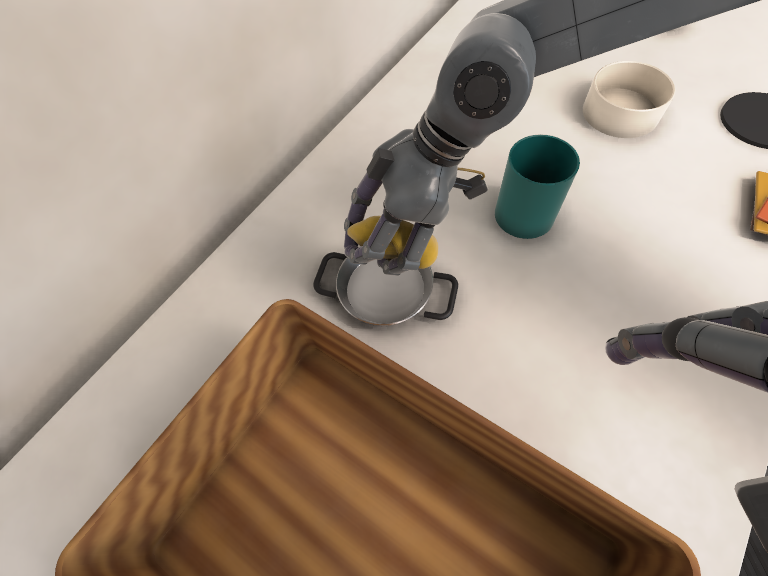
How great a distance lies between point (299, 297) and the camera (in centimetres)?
68.7

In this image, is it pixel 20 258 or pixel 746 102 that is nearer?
pixel 20 258

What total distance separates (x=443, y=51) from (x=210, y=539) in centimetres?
101.0

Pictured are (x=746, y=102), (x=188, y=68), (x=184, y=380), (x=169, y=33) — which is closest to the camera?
(x=169, y=33)

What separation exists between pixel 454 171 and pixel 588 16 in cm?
17.4

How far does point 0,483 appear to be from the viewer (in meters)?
0.58

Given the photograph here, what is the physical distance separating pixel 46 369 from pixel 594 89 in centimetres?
101.1

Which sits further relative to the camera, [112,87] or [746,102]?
[746,102]

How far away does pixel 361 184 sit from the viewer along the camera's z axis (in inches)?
20.86

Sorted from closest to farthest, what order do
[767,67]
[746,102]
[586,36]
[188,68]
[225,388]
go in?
[586,36] < [225,388] < [188,68] < [746,102] < [767,67]

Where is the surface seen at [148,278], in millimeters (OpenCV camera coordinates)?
(-381, -15, 689)

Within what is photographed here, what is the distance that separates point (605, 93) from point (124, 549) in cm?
106.7

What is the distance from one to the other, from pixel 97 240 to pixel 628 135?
90.0 cm

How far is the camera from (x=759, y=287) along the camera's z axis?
63.9 cm

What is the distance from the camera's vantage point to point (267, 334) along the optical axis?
515 millimetres

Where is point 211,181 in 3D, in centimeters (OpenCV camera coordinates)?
(-28.5, -17.6, 70.4)

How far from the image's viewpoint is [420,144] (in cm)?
42.4

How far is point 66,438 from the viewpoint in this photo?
23.83 inches

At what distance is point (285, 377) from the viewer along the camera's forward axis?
0.61 m

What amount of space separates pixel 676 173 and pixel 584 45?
496mm

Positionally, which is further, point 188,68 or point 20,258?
point 188,68

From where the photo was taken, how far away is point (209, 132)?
2.150 feet

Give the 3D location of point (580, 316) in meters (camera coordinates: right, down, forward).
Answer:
(0.294, 0.043, 0.638)
